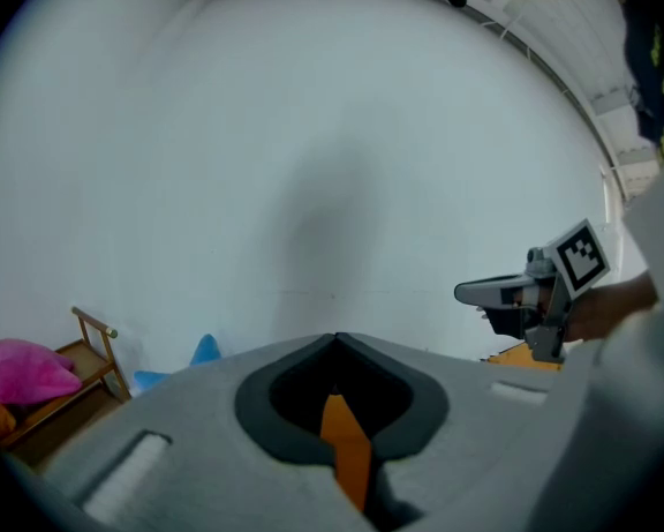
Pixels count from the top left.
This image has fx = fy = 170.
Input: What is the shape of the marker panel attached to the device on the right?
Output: The marker panel is square.
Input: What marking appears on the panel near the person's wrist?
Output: The panel bears a black and white pixelated pattern resembling a fiducial marker.
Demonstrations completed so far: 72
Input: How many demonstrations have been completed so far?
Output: 72 demonstrations
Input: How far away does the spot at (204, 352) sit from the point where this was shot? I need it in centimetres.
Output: 34.7 centimetres.
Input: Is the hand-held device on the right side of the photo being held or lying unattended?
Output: The device is being held in a person's hand.
